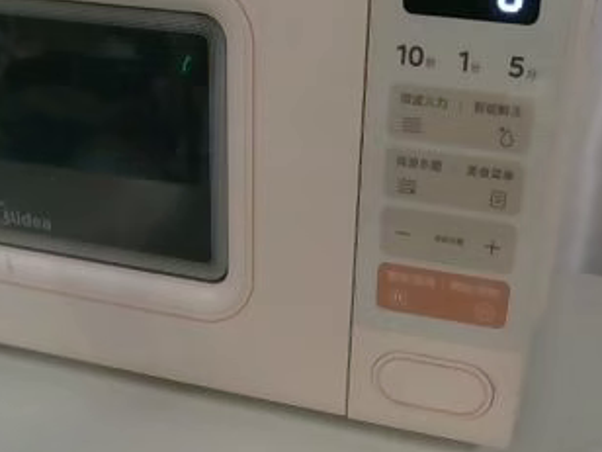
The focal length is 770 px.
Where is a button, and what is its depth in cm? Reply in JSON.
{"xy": [430, 384], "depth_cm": 35.8}
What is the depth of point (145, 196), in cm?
36.7
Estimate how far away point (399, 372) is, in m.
0.360
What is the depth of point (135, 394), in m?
0.402
